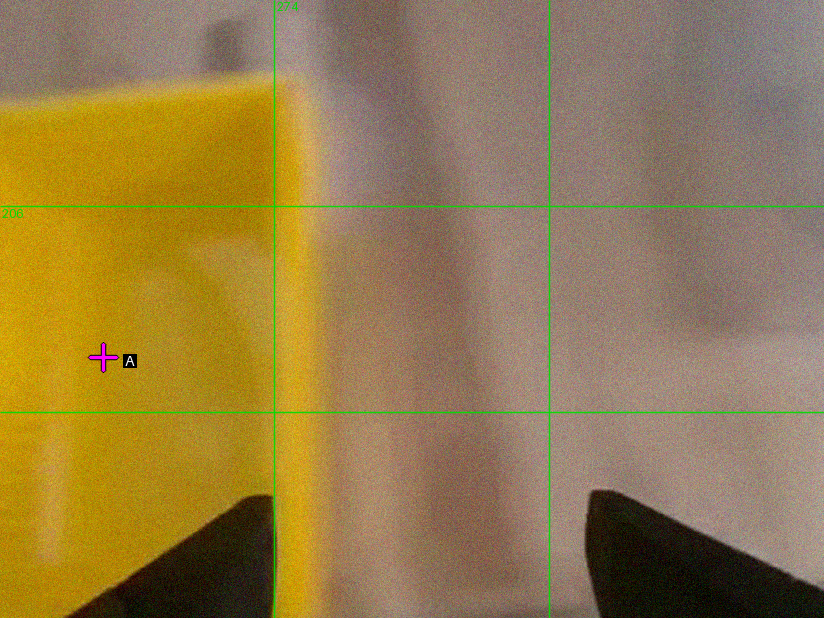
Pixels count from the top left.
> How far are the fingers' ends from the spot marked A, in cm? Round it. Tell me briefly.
Estimated at 19 cm.
